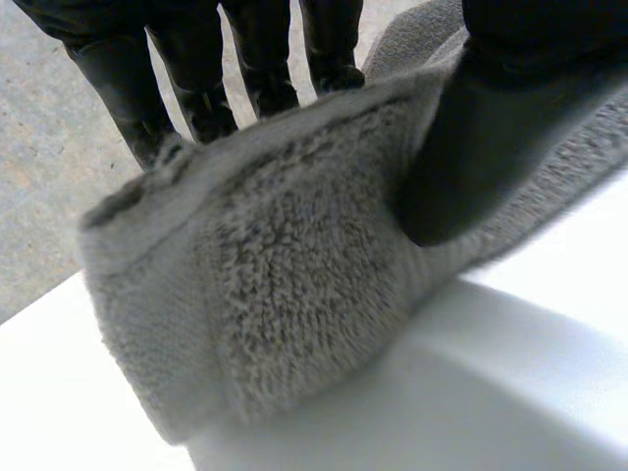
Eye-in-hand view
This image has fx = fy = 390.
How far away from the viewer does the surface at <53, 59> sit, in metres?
The depth is 0.520 m.

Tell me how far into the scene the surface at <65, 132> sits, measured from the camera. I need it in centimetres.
The camera is 53.9 cm from the surface at <65, 132>.

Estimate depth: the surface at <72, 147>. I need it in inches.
21.4 in or so.

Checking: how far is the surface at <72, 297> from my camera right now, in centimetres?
About 44.9 cm.

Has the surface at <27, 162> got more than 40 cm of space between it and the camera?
yes

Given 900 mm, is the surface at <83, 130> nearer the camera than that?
yes

